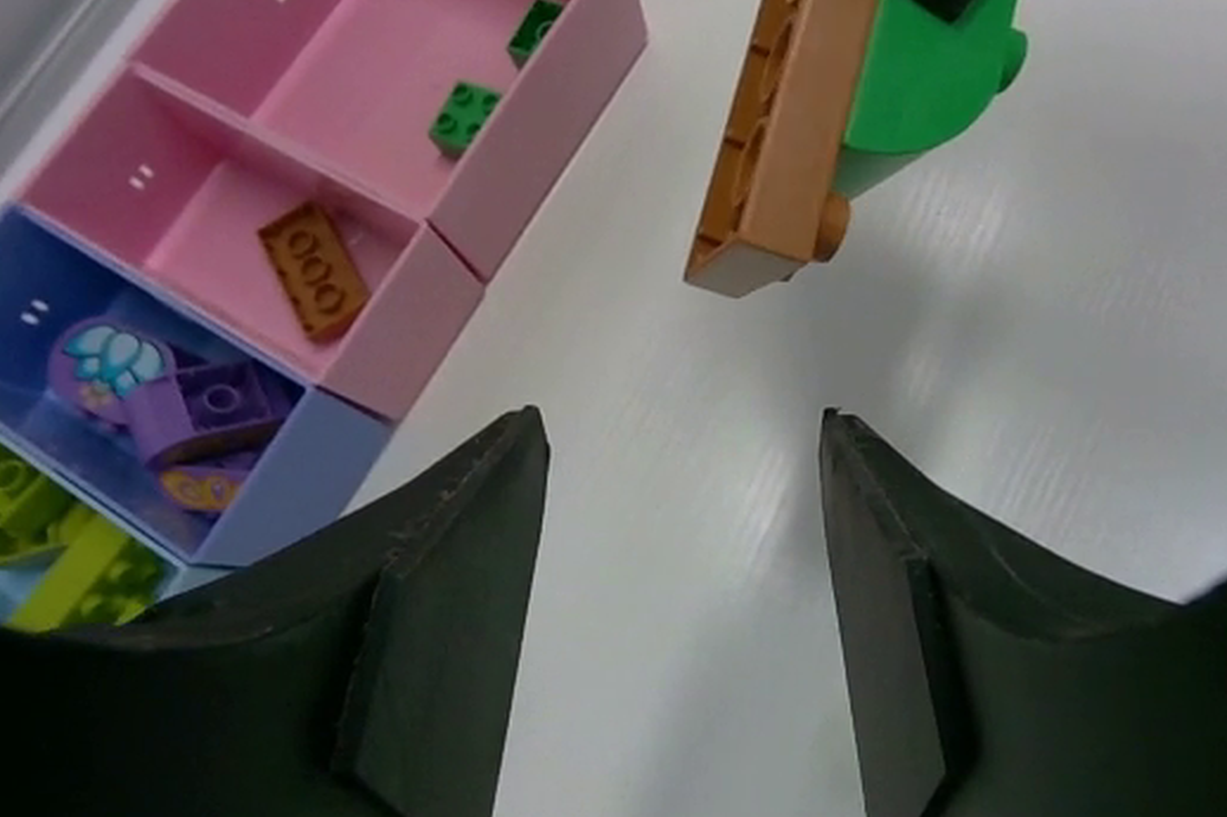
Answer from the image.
what is distance of the green lego @ column 932, row 76 to the camera
Measure in millimetres.
Answer:
About 120 millimetres
Teleop here, how wide is the purple brick @ column 216, row 408 so I can set the jaws (millimetres)?
Answer:
About 37 millimetres
Depth of the purple brick @ column 216, row 408 from the viewer (millimetres)?
Answer:
About 372 millimetres
